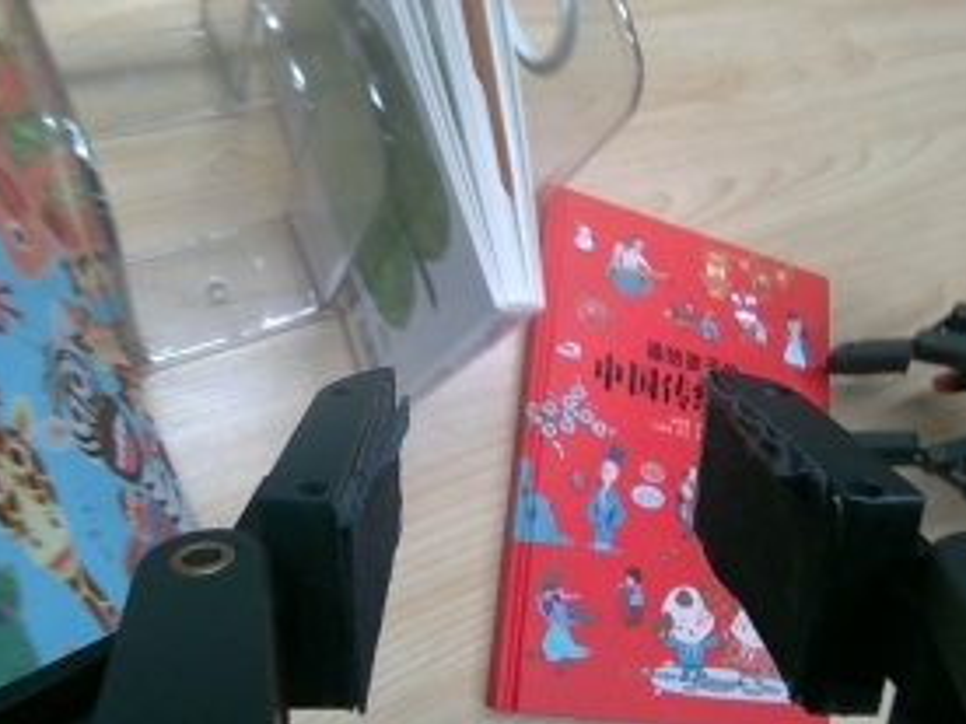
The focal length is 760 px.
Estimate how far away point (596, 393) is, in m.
0.356
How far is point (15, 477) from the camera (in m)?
0.185
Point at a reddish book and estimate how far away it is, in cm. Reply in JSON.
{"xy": [628, 645], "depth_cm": 33.5}
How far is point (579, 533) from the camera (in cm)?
33.8
